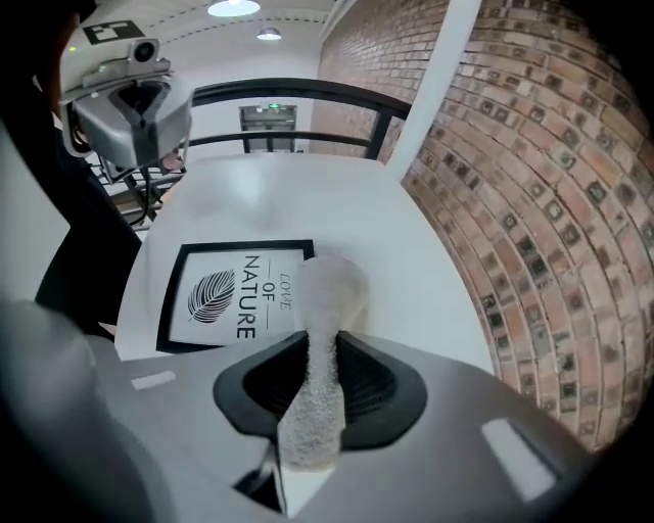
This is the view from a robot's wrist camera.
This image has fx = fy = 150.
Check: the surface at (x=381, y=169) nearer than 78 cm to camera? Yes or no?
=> Yes.
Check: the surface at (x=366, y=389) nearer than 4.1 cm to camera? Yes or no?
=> No.
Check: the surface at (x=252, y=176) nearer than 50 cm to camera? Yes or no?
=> Yes.
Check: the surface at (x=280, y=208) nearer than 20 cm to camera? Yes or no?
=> No.
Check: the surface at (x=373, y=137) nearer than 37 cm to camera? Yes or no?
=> No.
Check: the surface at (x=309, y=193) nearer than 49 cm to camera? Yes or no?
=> Yes.
